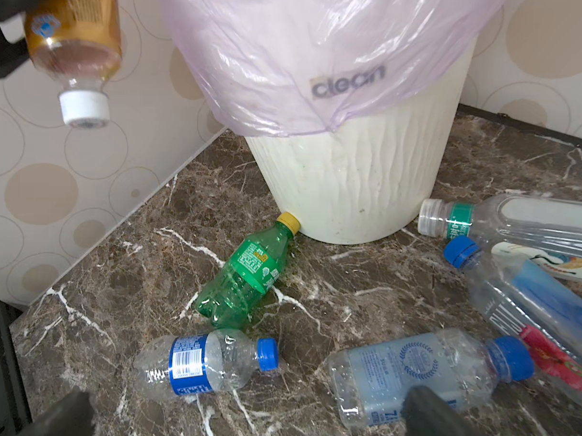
[request] To drag the blue-capped bottle seen at x=205, y=363 away from the blue-labelled bottle seen at x=445, y=361, should I pull it rightward in the picture?
[reply] no
[request] Suppose a straight sweep across the picture passes the blue-capped bottle seen at x=205, y=363 and then the blue-labelled bottle seen at x=445, y=361. Does it end on the right or left side?
[reply] right
